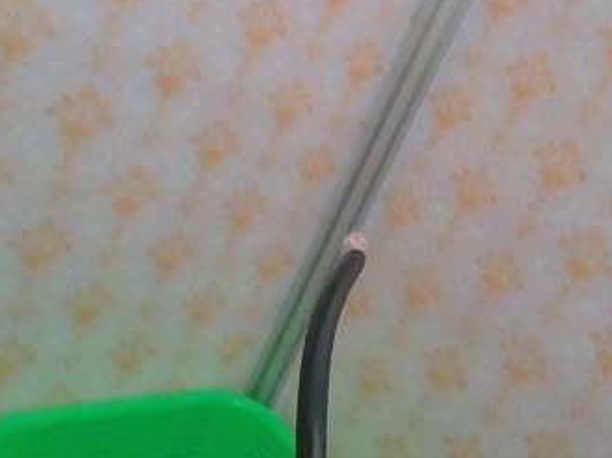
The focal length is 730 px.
measured depth of the spot at pixel x=451, y=246 = 0.786m
the spot at pixel x=380, y=226 camera range = 0.851m
the spot at pixel x=588, y=134 range from camera = 0.694m
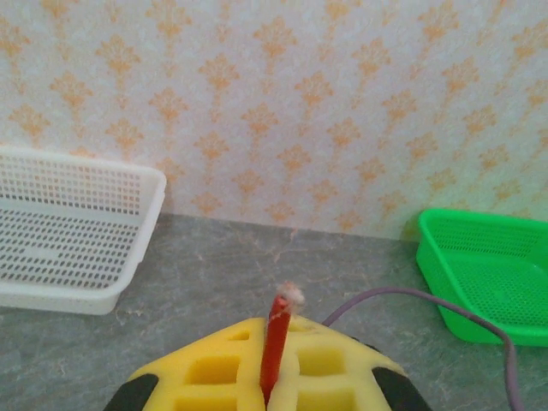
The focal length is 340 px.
measured depth of the spot at pixel x=330, y=98 = 0.520m
the spot at pixel x=56, y=19 camera range = 0.436m
the spot at pixel x=39, y=77 range from camera = 0.484m
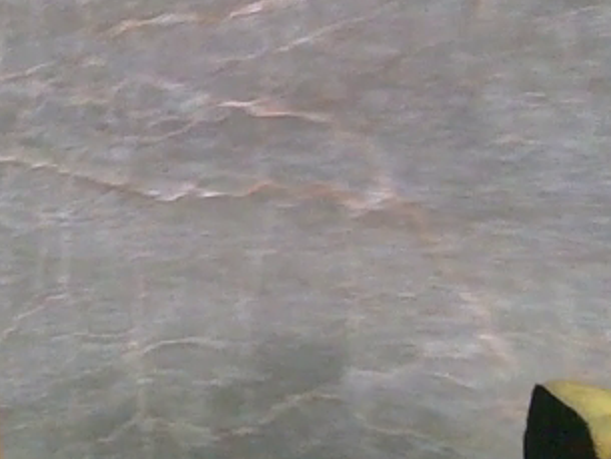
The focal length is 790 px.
measured depth of the spot at pixel x=511, y=305 = 0.171m
the spot at pixel x=599, y=209 camera range = 0.175m
the spot at pixel x=479, y=267 range from camera = 0.172m
